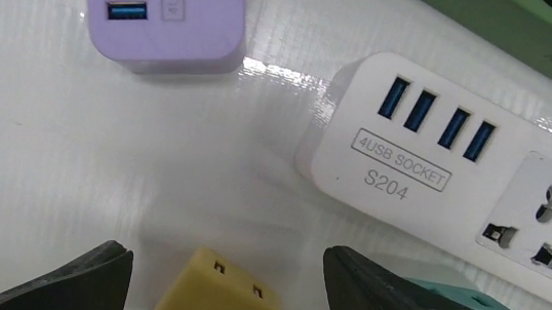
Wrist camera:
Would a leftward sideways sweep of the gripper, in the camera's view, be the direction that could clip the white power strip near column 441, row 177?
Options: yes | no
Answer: no
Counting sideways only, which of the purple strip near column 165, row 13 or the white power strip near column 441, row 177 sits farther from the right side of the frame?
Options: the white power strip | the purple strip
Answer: the purple strip
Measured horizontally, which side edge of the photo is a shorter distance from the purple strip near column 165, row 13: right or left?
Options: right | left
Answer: left
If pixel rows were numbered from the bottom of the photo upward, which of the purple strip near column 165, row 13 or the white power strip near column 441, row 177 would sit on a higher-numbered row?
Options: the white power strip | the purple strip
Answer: the purple strip
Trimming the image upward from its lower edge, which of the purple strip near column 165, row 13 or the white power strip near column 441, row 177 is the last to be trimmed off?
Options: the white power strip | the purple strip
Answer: the purple strip
